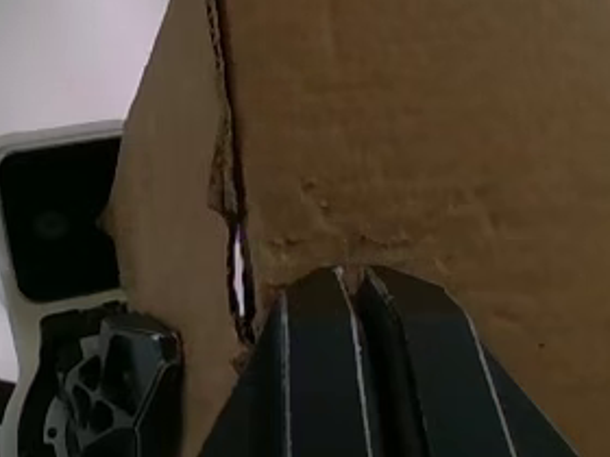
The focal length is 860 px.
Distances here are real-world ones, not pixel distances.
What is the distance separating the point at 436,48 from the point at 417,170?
19 millimetres

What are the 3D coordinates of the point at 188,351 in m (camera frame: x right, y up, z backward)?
(-0.019, -0.020, -0.139)

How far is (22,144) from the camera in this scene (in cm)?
22.3

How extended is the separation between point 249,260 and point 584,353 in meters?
0.046

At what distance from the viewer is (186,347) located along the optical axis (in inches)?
5.48

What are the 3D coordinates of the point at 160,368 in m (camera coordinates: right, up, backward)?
(-0.024, -0.023, -0.142)

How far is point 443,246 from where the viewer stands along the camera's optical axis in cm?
11.1

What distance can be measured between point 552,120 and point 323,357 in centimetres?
6.5

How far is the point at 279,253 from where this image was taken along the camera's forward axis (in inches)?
4.16

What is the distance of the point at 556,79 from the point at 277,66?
0.043 meters

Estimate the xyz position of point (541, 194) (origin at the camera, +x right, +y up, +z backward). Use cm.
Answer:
(3.3, 0.5, -11.9)

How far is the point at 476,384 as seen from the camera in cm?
7.3

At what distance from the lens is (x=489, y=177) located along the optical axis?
0.117m

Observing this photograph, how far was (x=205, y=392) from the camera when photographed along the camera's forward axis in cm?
13.7

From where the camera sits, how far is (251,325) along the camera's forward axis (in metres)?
0.110

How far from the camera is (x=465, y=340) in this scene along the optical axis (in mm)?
78
